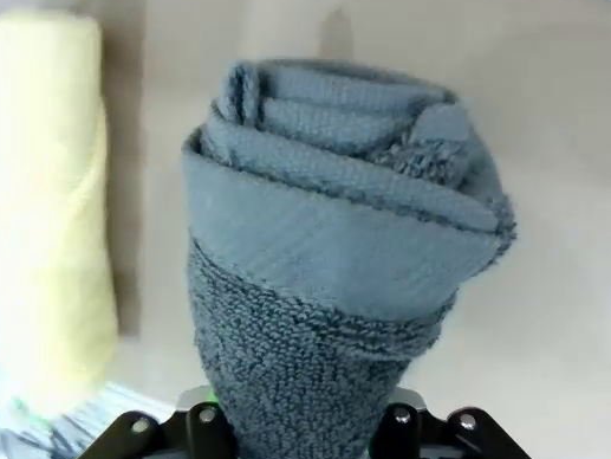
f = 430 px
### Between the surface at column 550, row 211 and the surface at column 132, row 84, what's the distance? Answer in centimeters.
It comes to 21.6 cm.

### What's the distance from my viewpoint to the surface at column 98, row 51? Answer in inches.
Roughly 6.7 in from the viewpoint.

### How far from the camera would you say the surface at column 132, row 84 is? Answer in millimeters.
Looks like 201 mm.

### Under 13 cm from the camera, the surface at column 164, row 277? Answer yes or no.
No

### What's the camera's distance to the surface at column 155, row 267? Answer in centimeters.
25.0 cm or so.

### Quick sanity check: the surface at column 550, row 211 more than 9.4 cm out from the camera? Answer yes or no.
Yes

